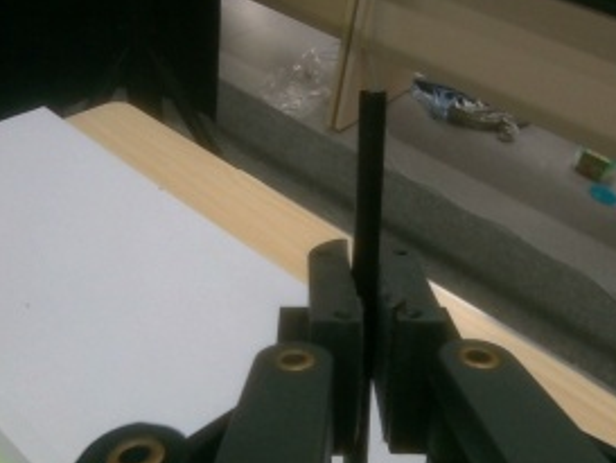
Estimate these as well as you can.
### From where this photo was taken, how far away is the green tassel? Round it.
no green tassel in view

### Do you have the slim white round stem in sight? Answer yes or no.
no

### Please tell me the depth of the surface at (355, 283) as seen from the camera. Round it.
around 4 inches

